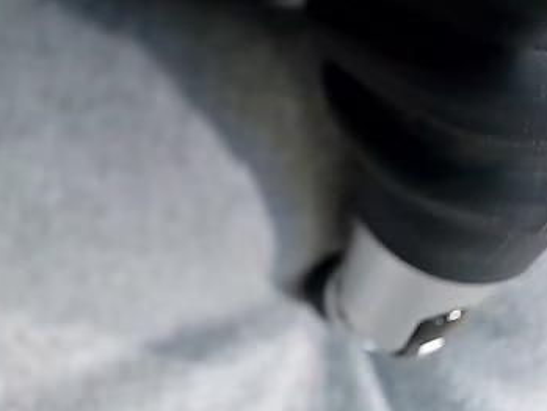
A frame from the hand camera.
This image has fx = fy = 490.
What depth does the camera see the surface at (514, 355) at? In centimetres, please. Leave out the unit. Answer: 11.1
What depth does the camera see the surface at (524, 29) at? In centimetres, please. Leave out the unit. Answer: 6.3
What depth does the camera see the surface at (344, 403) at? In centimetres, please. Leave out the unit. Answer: 10.7
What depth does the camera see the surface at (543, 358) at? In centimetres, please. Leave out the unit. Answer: 11.2
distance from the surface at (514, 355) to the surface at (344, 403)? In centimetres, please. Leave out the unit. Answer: 3.9
